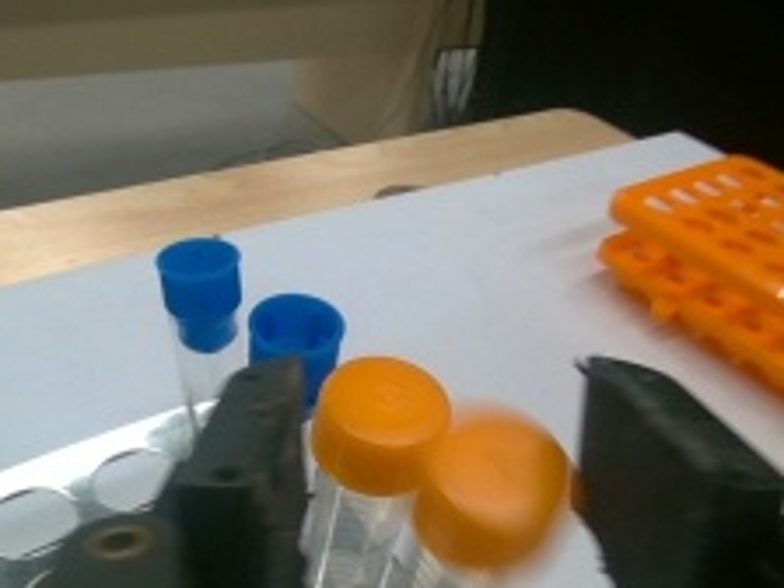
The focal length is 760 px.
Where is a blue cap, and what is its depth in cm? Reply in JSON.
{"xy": [194, 260], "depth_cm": 14.7}
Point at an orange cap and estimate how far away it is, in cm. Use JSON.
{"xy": [386, 404], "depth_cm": 11.4}
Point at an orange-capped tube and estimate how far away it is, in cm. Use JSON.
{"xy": [498, 474], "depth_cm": 10.6}
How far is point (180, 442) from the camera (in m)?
0.18
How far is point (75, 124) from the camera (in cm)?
190.5
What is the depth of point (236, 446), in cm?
8.2
